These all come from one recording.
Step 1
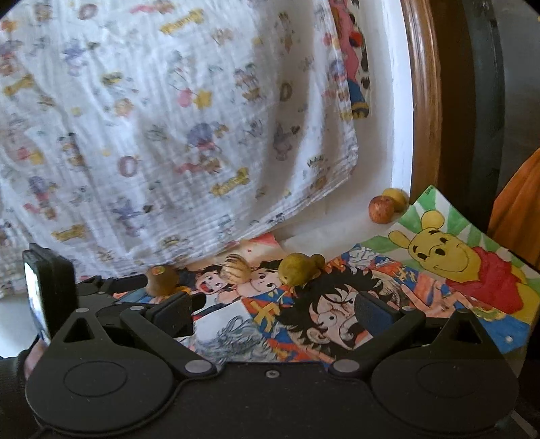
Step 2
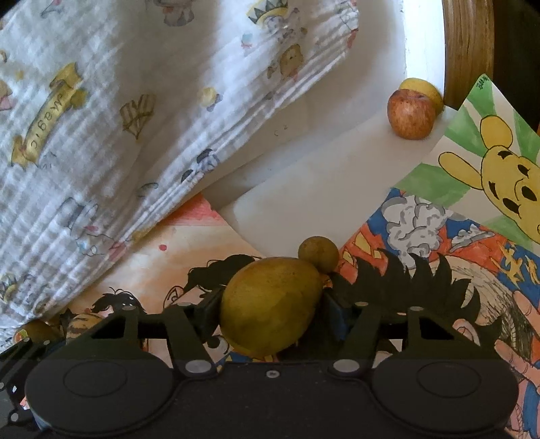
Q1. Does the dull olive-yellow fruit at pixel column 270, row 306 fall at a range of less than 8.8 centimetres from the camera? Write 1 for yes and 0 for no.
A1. 0

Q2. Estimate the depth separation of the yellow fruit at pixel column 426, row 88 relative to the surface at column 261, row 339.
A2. The yellow fruit at pixel column 426, row 88 sits 13.4 centimetres further back.

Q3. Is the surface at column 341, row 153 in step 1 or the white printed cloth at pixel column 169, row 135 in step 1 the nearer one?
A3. Looks like the white printed cloth at pixel column 169, row 135 in step 1.

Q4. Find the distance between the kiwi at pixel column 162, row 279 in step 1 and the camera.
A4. Somewhere near 41.7 centimetres.

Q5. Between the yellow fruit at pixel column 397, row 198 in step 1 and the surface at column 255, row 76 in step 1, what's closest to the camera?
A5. the surface at column 255, row 76 in step 1

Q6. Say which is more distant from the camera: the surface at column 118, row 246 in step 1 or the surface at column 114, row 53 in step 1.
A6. I'd go with the surface at column 118, row 246 in step 1.

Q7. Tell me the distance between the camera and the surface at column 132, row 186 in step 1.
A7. It's roughly 35.2 centimetres from the lens.

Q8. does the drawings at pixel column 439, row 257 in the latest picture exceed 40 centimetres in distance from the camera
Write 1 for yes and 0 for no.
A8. 0

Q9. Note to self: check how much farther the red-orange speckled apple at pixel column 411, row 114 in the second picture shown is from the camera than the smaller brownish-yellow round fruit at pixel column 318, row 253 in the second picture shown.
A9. The red-orange speckled apple at pixel column 411, row 114 in the second picture shown sits 6.5 centimetres further back.

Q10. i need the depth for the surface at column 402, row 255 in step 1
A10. 44.4 centimetres.

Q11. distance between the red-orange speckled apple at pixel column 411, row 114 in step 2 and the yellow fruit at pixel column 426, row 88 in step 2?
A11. 8.1 centimetres

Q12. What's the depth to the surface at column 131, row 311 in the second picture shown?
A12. Depth: 8.1 centimetres.

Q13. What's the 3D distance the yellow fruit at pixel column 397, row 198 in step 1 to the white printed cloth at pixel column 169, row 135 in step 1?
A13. Somewhere around 51.6 centimetres.

